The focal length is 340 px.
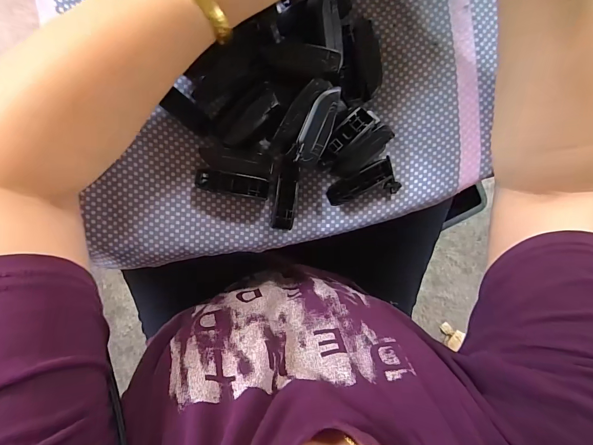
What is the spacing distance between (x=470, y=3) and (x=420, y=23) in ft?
0.148

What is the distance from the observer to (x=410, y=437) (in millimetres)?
189

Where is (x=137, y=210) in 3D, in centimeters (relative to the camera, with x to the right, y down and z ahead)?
(-12.3, -0.9, 25.2)

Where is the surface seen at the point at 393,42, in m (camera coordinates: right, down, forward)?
(0.076, -0.143, 0.275)

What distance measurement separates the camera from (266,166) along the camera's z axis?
0.858 ft

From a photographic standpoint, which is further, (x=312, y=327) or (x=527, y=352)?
(x=312, y=327)

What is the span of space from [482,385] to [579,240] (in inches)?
4.55

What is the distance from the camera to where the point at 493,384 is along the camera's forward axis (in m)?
0.221

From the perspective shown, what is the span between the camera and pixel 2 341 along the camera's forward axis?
5.41 inches

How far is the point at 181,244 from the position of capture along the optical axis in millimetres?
263

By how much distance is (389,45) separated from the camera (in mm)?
275

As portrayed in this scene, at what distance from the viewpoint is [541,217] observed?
0.892 ft

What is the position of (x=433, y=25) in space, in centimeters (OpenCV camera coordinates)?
(10.9, -15.8, 27.9)

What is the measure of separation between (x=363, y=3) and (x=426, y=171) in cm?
14.2

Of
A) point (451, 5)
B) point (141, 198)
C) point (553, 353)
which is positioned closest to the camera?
point (553, 353)

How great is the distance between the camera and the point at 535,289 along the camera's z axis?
0.233 metres

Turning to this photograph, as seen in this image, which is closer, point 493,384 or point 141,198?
point 493,384

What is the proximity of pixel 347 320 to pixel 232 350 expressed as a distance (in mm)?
93

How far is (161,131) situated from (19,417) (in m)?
0.193

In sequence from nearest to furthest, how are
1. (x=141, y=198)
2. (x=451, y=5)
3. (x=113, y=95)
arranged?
(x=113, y=95) → (x=141, y=198) → (x=451, y=5)

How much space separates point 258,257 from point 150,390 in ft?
1.170

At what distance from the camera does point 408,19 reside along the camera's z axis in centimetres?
27.6

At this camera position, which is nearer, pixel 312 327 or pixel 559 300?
pixel 559 300
